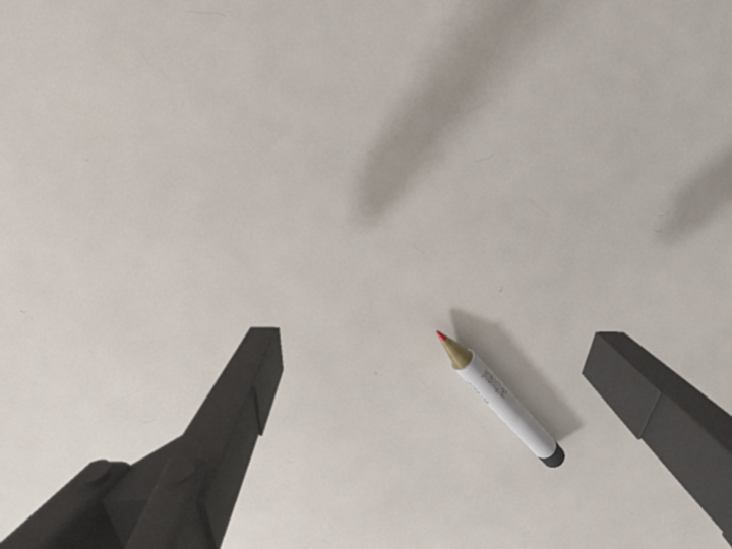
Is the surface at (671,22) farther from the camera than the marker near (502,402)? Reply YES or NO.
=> NO.
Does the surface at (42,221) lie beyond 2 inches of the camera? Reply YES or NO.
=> YES.
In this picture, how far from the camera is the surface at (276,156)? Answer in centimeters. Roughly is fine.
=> 12
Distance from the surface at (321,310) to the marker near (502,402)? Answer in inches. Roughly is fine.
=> 3
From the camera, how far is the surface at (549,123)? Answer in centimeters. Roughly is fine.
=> 12
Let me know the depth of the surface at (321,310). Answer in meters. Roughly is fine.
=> 0.14
